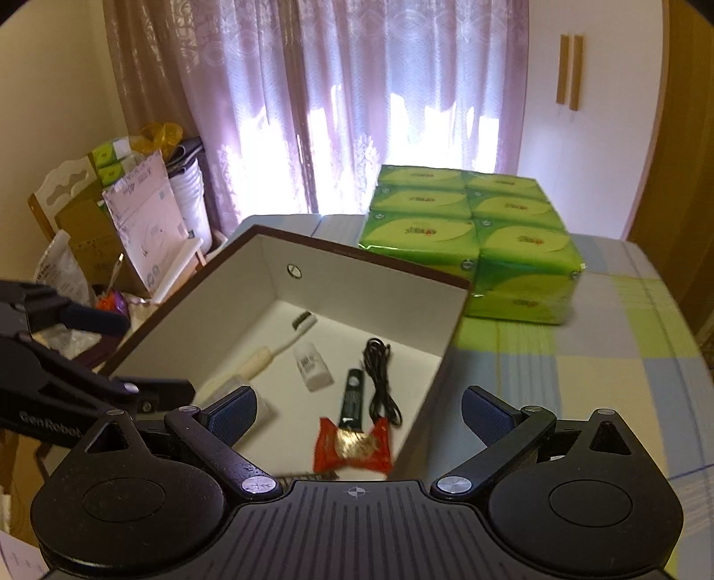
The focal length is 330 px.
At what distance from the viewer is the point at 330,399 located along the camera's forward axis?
32.3 centimetres

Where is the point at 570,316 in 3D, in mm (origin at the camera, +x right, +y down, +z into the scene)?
(291, 10, 376)

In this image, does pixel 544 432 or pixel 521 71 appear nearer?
pixel 544 432

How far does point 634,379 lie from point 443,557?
0.425m

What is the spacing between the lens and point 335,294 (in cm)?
36.5

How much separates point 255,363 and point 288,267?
115 millimetres

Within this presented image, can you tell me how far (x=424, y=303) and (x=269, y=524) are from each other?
10.95 inches

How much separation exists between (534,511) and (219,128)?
145.4 cm

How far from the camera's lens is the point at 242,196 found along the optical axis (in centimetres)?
133.9

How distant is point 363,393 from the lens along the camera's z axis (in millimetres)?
319

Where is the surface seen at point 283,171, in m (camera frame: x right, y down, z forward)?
(-0.269, -0.540, 1.214)

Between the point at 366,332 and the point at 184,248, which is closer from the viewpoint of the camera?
the point at 366,332

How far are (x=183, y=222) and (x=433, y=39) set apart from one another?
1.112m

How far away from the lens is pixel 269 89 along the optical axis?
97.1 cm

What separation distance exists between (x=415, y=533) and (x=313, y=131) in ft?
3.954

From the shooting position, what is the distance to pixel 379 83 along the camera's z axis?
2.897ft

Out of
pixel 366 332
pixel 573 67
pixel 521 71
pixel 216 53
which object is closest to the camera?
pixel 366 332

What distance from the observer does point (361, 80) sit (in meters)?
0.885

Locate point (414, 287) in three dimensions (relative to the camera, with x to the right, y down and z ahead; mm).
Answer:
(58, -19, 303)

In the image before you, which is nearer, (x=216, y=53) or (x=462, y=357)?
(x=462, y=357)

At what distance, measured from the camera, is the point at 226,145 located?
119.6 cm

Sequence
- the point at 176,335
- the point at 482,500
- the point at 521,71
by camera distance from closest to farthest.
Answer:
the point at 482,500
the point at 176,335
the point at 521,71

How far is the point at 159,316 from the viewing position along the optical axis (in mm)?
287
